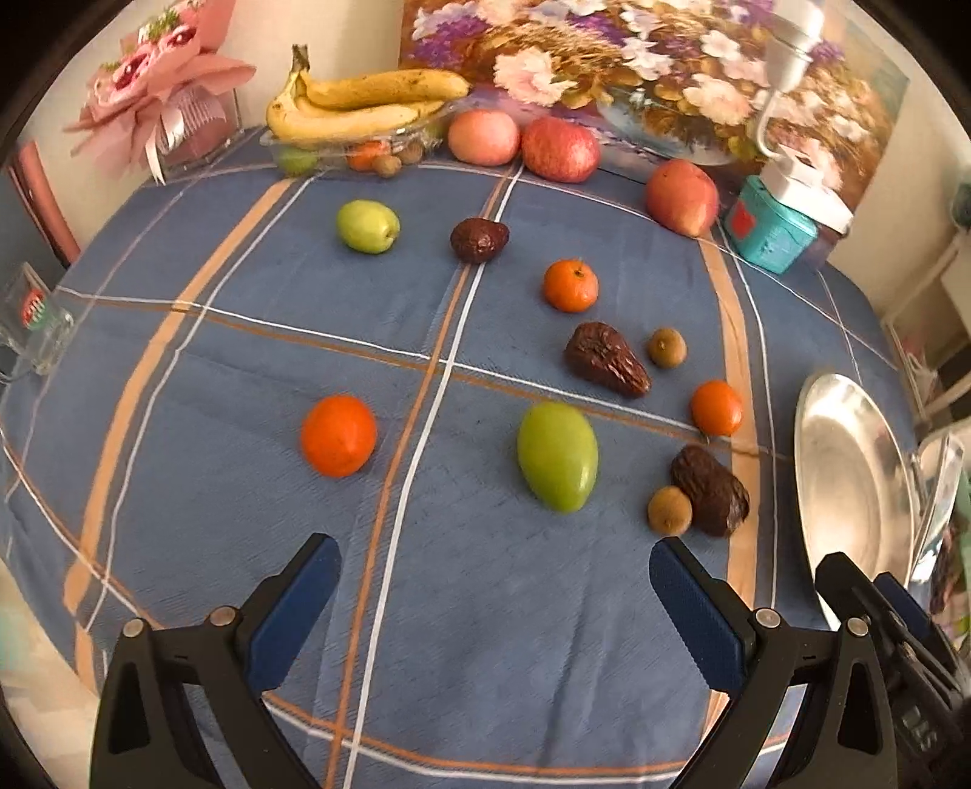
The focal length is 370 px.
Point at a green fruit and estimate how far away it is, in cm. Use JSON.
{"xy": [558, 442], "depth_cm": 16.9}
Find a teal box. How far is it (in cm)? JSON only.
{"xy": [770, 233], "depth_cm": 26.4}
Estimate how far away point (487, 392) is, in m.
0.21
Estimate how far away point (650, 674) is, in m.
0.15
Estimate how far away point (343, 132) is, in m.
0.24
